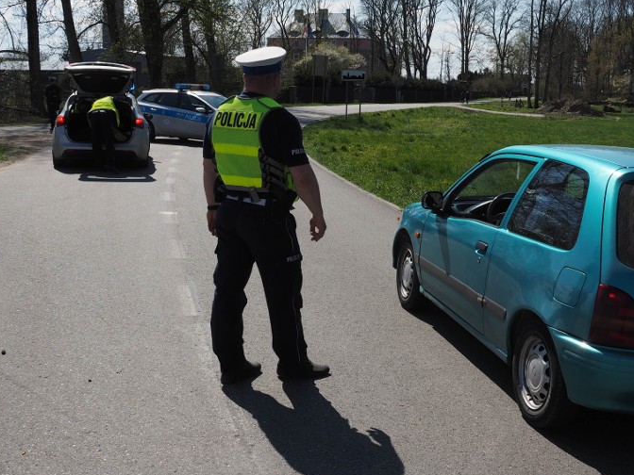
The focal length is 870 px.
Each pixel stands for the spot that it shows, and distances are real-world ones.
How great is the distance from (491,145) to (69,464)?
25.5m

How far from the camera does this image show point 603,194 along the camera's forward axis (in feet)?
14.5

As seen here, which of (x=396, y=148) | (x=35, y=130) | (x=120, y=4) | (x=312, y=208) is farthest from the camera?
(x=120, y=4)

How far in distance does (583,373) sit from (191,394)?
2.23 m

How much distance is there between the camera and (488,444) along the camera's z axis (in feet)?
14.4

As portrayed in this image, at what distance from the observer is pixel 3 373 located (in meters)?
5.33

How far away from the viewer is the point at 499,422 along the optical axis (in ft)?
15.4

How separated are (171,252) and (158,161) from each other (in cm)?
1084

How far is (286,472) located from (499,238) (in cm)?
206

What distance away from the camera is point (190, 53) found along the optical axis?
4912cm

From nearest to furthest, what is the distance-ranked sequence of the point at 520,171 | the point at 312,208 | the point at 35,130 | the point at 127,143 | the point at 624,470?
the point at 624,470 → the point at 312,208 → the point at 520,171 → the point at 127,143 → the point at 35,130

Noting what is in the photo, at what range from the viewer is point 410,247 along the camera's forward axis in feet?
22.8

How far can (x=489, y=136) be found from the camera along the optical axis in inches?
1355

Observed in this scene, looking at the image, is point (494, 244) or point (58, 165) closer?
point (494, 244)

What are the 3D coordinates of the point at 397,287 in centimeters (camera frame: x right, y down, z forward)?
(69, 43, 732)

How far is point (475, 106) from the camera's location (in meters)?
77.7

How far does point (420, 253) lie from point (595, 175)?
2222mm

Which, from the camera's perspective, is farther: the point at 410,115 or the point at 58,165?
the point at 410,115

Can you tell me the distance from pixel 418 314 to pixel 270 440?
282 cm

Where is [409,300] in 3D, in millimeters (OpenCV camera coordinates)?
(752, 508, 6972)

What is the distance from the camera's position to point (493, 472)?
4040 mm

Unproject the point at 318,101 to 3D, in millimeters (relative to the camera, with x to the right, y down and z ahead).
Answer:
(134, -11839, 75593)

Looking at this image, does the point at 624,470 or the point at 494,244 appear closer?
the point at 624,470
